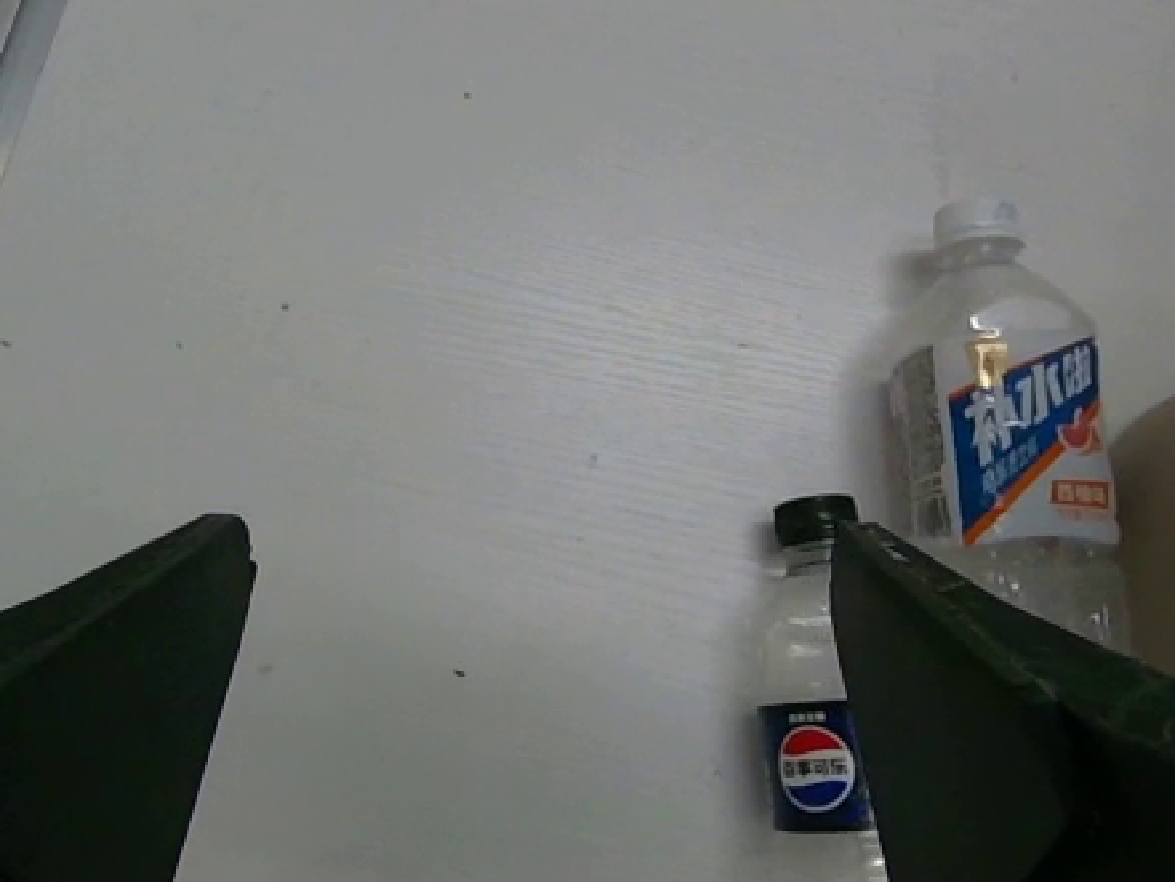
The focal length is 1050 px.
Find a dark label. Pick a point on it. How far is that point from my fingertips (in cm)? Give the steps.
Where the fingertips would meet: at (533, 543), depth ≈ 14.9 cm
Dark label: at (819, 795), depth ≈ 33.2 cm
Forward = object depth - fingertip depth = 33.2 - 14.9 = 18.3 cm
Right of the fingertips ≈ 8.4 cm
Down from the fingertips ≈ 10.1 cm
Straight-line distance = sqrt(forward^2 + right^2 + down^2) = sqrt(18.3^2 + 8.4^2 + 10.1^2) = 22.5 cm
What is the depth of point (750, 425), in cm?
40.8
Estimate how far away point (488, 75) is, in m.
0.433
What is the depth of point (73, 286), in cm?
40.9
